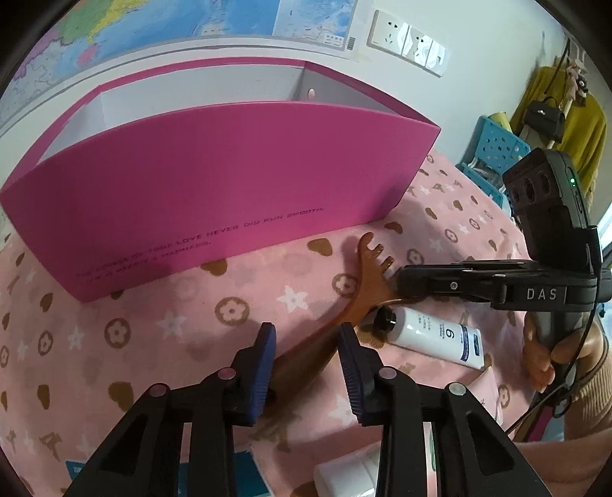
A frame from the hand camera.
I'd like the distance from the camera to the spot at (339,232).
18.6 cm.

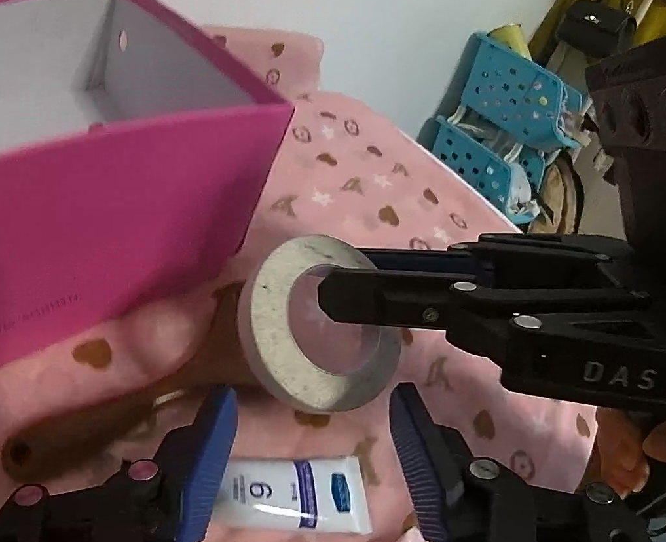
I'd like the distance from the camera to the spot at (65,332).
14.7 cm.

